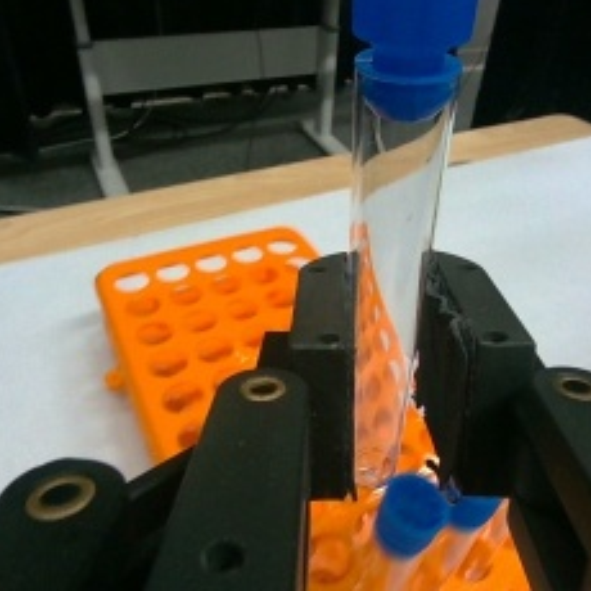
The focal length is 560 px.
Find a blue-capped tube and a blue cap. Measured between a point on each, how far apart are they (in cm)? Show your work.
Blue-capped tube: pixel (414, 8), depth: about 5.5 cm
Blue cap: pixel (412, 520), depth: about 13.1 cm
Offset across the image: about 8.4 cm
Depth offset = 13.1 - 5.5 = 7.6 cm
Straight-line distance = sqrt(offset across the image^2 + depth offset^2) = sqrt(8.4^2 + 7.6^2) = 11.3 cm
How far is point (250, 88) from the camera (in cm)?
228.3
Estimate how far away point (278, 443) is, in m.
0.062
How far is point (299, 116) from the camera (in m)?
2.201
